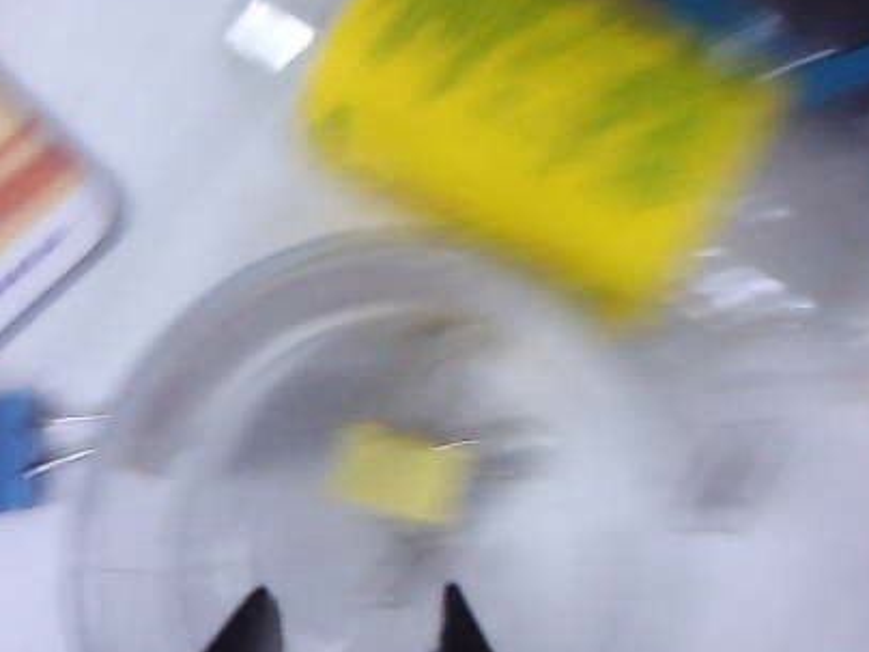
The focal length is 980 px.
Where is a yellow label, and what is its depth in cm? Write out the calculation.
Location: (495, 82)
Endpoints: (349, 4), (719, 207)
Apparent size = sqrt((719 - 349)**2 + (207 - 4)**2) = 422 px
Real size ~ 7.9 cm
Depth = focal length * real size / apparent size = 980 * 7.9 / 422 = 18.3 cm
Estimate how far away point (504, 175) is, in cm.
18.5
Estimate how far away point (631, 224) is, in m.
0.18
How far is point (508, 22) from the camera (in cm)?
18.8
